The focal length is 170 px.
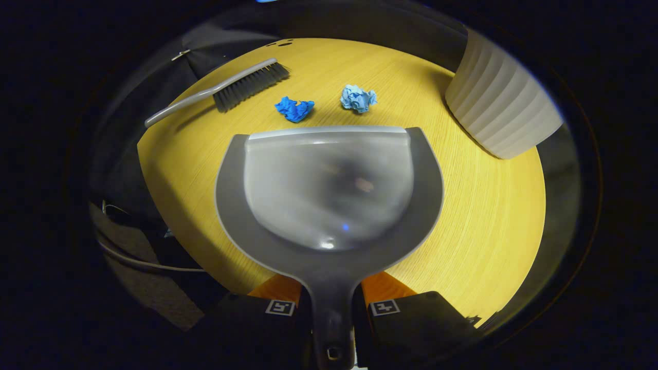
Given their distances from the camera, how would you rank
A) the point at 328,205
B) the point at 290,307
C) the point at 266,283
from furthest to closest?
the point at 328,205 → the point at 266,283 → the point at 290,307

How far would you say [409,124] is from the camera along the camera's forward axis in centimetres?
19.2

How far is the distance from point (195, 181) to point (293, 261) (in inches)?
7.53

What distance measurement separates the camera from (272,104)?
0.21 m

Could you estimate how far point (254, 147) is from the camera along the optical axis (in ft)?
0.56

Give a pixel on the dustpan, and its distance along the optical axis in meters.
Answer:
[329, 195], 0.160 meters

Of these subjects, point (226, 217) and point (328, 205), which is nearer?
point (226, 217)

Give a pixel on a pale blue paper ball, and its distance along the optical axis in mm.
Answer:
(358, 98), 169 mm

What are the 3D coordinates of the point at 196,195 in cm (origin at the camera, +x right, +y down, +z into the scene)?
(-18.4, 1.0, 17.2)

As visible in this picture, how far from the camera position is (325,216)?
154 mm

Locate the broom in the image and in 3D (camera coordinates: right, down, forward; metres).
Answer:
(226,92), at (-0.175, -0.185, 0.190)

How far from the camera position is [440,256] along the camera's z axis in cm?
13.9

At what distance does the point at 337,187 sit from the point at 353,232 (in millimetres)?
51

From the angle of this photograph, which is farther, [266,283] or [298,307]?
[266,283]

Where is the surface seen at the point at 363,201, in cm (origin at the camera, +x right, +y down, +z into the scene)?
(3.3, 1.3, 15.7)

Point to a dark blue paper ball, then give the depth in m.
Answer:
(294,109), 0.183 m

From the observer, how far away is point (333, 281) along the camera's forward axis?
10.2 centimetres

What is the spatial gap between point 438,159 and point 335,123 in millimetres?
143

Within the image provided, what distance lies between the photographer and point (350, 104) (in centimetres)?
19.0

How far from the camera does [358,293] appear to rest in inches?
3.36

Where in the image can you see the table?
(483,216)

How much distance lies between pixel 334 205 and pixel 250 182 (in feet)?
0.31
